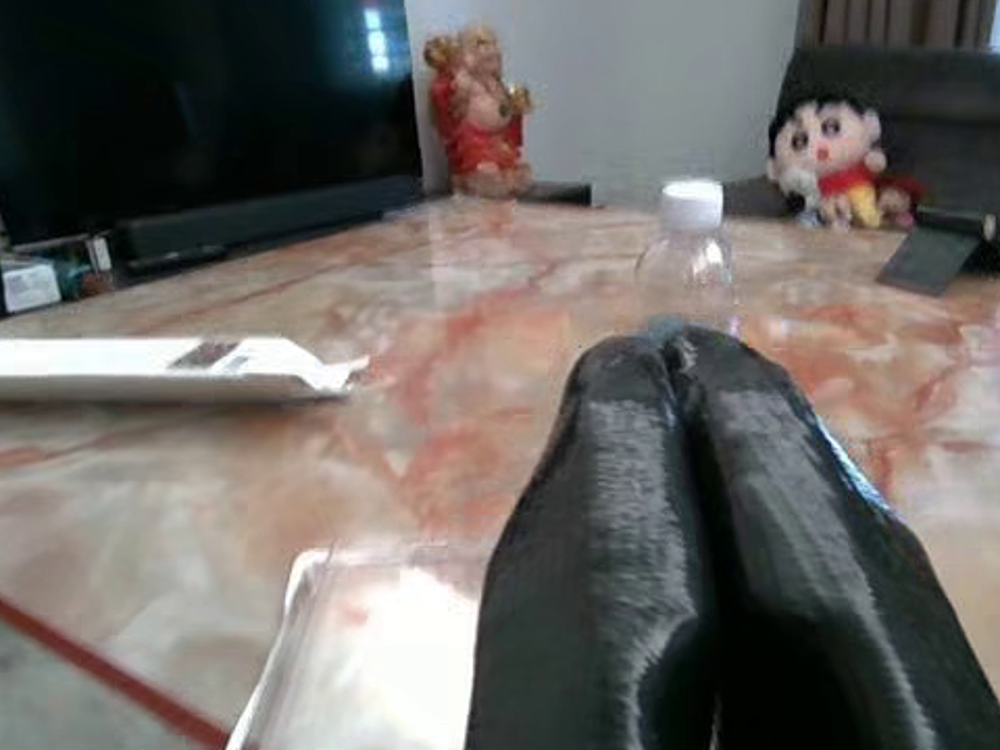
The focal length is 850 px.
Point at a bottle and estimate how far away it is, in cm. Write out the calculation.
Position in the image: (686, 276)
Edges: (642, 257), (730, 257)
Size in the image = 730 - 642 = 88 px
Actual size ≈ 4.1 cm
Depth = focal length × actual size / size in the image = 850 × 4.1 / 88 = 39.6 cm
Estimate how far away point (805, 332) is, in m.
0.616
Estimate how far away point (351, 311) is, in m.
0.708
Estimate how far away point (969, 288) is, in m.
0.712
